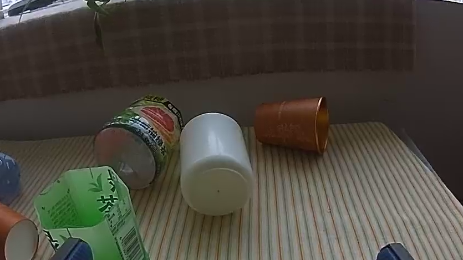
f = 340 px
> To make the bright green plastic bottle @ (103, 244) bump the white plastic jar by a sideways shove, should the shove go rightward or leftward, as the camera sees it?
A) rightward
B) leftward
A
> If the arm must stay on the far side of the bright green plastic bottle @ (103, 244) from the white plastic jar, which side of the bright green plastic bottle @ (103, 244) should it be on, right or left?
A) left
B) right
A
> With only the camera's flash as light, would the white plastic jar receive less flash light than the bright green plastic bottle @ (103, 244)?
A) no
B) yes
B
